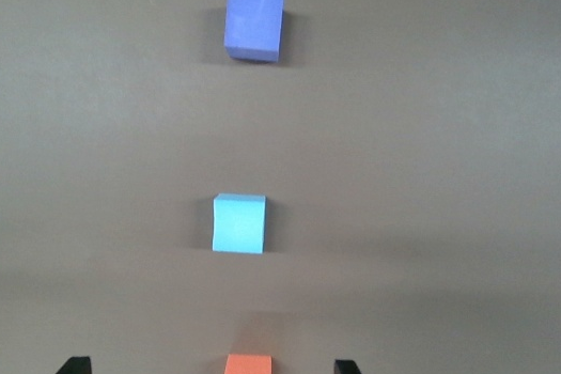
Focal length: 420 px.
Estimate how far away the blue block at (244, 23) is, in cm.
45.9
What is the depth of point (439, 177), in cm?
51.6
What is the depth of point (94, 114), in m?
0.527
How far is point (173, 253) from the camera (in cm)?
55.4
